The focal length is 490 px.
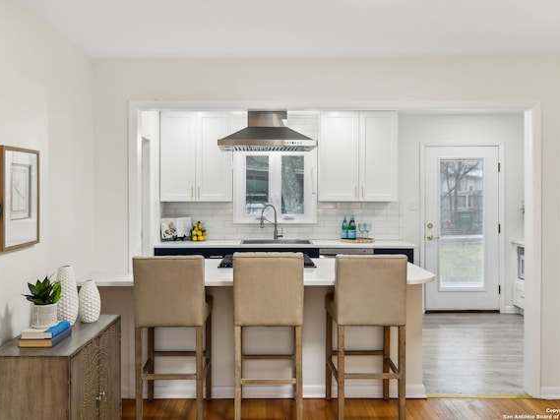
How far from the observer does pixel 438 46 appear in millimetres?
3345

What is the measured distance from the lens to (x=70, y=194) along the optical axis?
3225 mm

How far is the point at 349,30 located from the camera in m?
3.02

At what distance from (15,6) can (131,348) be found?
2308 mm

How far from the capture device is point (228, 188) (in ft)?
17.7

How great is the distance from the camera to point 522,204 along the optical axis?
19.4 ft

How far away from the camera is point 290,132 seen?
424 cm

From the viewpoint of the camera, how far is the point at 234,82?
3.60 meters

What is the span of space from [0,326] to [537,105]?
370 cm

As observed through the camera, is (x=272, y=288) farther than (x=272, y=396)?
No

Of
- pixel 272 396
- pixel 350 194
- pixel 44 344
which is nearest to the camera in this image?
pixel 44 344

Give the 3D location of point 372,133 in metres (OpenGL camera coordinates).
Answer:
(1.01, 0.84, -5.38)

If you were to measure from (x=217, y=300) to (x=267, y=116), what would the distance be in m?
1.66

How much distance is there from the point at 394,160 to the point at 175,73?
274 cm

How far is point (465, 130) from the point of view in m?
5.91

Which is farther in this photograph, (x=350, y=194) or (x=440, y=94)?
(x=350, y=194)

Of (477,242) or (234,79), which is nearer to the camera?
(234,79)

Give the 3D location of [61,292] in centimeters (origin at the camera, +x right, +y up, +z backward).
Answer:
(-119, -45, -264)

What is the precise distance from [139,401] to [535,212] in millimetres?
3011

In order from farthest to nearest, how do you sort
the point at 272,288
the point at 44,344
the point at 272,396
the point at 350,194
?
the point at 350,194
the point at 272,396
the point at 272,288
the point at 44,344

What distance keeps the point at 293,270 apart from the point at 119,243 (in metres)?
1.46

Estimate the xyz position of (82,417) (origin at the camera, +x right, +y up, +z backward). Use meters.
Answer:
(-0.95, -1.00, -2.35)

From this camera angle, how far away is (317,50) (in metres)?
3.40
